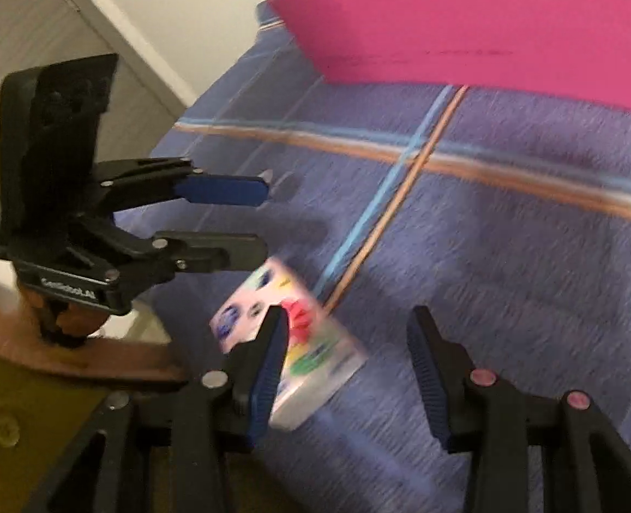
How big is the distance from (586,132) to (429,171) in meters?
0.099

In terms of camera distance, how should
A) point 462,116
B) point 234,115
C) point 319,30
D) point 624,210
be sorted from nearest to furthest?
point 624,210
point 462,116
point 319,30
point 234,115

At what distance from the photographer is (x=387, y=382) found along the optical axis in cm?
13.9

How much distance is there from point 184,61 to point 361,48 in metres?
1.185

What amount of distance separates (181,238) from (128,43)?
4.844 ft

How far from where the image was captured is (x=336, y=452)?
13.4 centimetres

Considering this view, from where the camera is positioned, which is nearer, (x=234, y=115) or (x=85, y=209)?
(x=85, y=209)

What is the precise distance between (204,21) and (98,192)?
0.888m

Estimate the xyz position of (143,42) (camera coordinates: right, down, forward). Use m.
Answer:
(-0.764, -0.881, 1.086)

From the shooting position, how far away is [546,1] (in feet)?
0.334

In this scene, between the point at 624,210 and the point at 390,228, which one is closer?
the point at 624,210

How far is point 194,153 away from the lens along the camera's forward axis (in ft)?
1.270

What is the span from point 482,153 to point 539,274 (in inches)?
3.21

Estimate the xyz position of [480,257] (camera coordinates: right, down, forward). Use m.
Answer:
(0.076, 0.001, 0.142)

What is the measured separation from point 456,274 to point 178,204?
296 mm

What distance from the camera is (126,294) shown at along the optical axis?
12.1cm

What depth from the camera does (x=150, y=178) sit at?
18.9 centimetres

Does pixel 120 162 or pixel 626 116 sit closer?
pixel 626 116

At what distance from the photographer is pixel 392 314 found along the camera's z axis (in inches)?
6.07

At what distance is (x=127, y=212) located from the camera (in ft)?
1.433

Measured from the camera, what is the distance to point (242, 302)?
175 millimetres

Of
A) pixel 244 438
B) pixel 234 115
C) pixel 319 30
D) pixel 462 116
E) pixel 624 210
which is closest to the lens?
pixel 244 438

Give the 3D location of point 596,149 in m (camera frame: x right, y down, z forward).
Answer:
(0.148, -0.054, 0.125)
